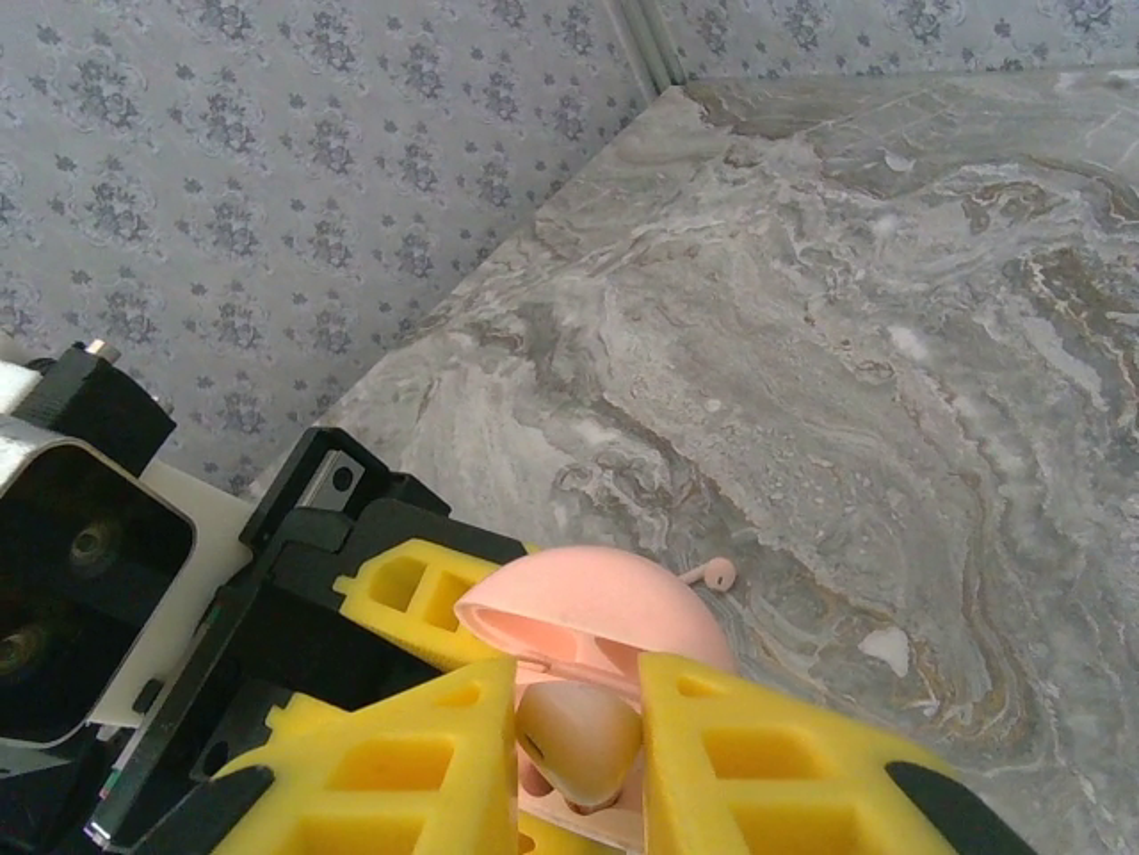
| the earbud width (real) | 1.7 cm |
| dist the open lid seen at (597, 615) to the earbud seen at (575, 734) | 1.7 cm |
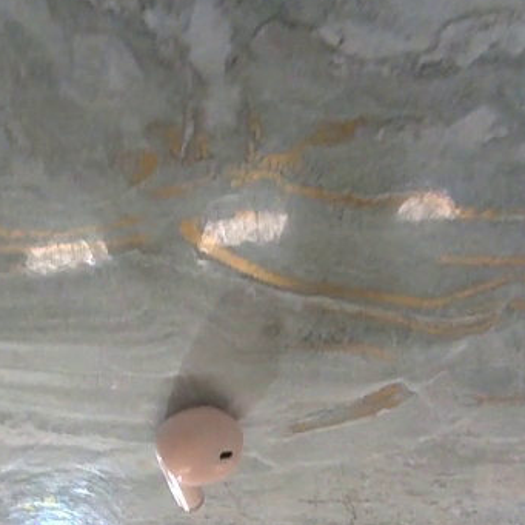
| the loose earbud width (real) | 2.0 cm |
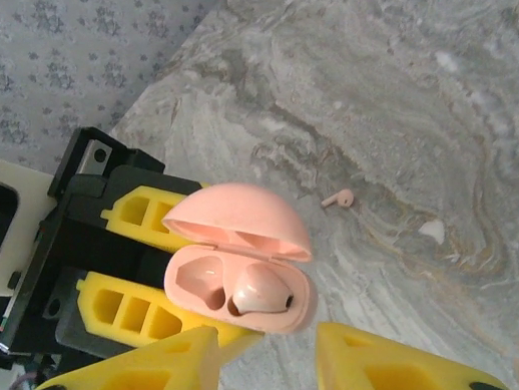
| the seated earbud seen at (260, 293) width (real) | 1.5 cm |
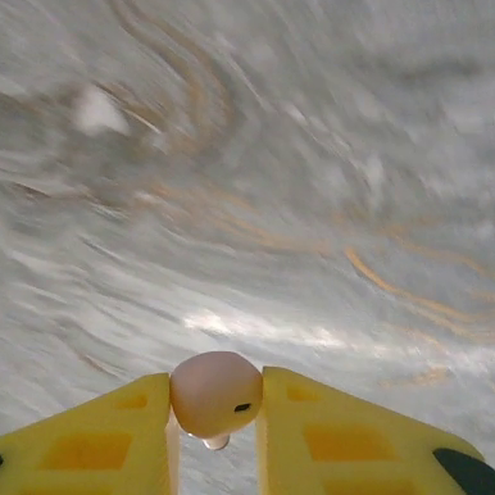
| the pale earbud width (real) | 1.5 cm |
